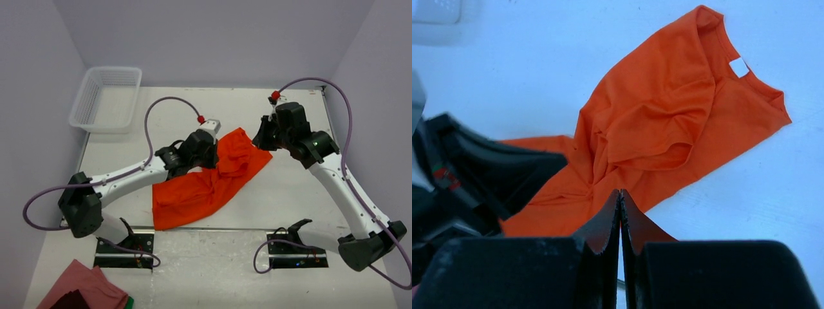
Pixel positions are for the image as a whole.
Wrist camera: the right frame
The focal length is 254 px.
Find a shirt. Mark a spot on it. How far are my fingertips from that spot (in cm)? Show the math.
Where the fingertips would meet: at (620, 189), depth ≈ 14.9 cm
Shirt: at (664, 122), depth ≈ 37.0 cm
Forward = object depth - fingertip depth = 37.0 - 14.9 = 22.1 cm
Right of the fingertips ≈ 6.1 cm
Down from the fingertips ≈ -7.0 cm
Total distance = sqrt(forward^2 + right^2 + down^2) = sqrt(22.1^2 + 6.1^2 + (-7.0)^2) = 24.0 cm
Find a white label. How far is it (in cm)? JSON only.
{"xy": [739, 67], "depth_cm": 34.2}
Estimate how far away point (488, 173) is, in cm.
19.9
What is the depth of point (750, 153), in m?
0.35
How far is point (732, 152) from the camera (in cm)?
35.0
